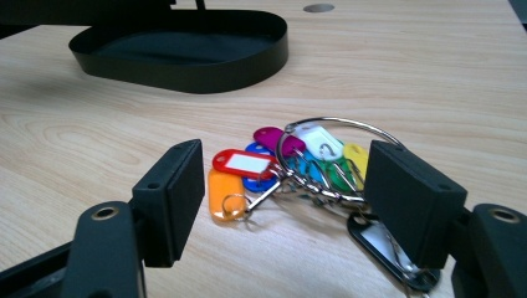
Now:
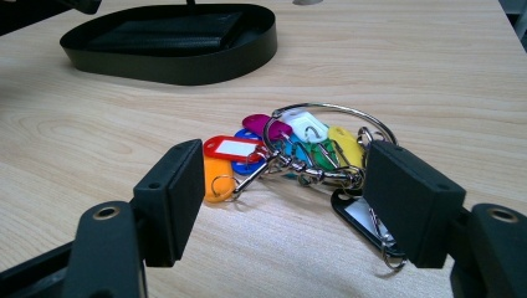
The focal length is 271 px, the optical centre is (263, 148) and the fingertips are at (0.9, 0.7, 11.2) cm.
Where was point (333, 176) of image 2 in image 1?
[351, 200]
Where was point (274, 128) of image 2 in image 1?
[287, 144]
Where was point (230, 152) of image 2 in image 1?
[241, 167]
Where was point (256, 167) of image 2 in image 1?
[269, 185]
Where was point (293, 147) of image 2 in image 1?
[307, 164]
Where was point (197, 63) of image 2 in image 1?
[207, 72]
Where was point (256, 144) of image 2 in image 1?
[269, 160]
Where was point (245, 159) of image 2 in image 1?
[257, 176]
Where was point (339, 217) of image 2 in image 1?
[356, 243]
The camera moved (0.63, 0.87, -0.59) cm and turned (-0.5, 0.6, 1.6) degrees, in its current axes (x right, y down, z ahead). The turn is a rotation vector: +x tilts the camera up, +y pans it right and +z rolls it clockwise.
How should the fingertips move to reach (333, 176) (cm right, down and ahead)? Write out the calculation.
Match in image 1: (351, 200)
Lens distortion: small
Corrected for the turn = (351, 200) rotated by (0.5, -0.6, -1.6) degrees = (349, 195)
Parallax in y = 195 - 176 = 19 px
Pixels from centre = 195 - 148 = 47 px
Depth = (focal length * move down - pixels from centre * move ahead) / parallax = (271 * 0.87 - 47 * (-0.59)) / 19 = (235.77 - (-27.73)) / 19 = 263.5 / 19 = 13.9 cm
Right of the camera = (x - centre x) * depth / focal length = (333 - 263) * 13.9 / 271 = 3.6 cm
Down from the camera = (y - centre y) * depth / focal length = (176 - 148) * 13.9 / 271 = 1.4 cm
From the fingertips = (right, down, depth) - fingertips = (3.6, 1.4, 13.9) - (0.9, 0.7, 11.2) = (2.7, 0.7, 2.7) cm
Would the fingertips close on that exact spot? no
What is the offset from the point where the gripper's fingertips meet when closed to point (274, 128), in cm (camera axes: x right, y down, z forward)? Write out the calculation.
Match in image 1: (287, 144)
Lens distortion: small
Corrected for the turn = (287, 144) rotated by (0.5, -0.6, -1.6) degrees = (284, 141)
Parallax in y = 141 - 128 = 13 px
Pixels from centre = 141 - 148 = -7 px
Depth = (focal length * move down - pixels from centre * move ahead) / parallax = (271 * 0.87 - (-7) * (-0.59)) / 13 = (235.77 - 4.13) / 13 = 231.64 / 13 = 17.8 cm
Right of the camera = (x - centre x) * depth / focal length = (274 - 263) * 17.8 / 271 = 0.7 cm
Down from the camera = (y - centre y) * depth / focal length = (128 - 148) * 17.8 / 271 = -1.3 cm
From the fingertips = (right, down, depth) - fingertips = (0.7, -1.3, 17.8) - (0.9, 0.7, 11.2) = (-0.2, -2.0, 6.6) cm
Would the fingertips close on that exact spot? no
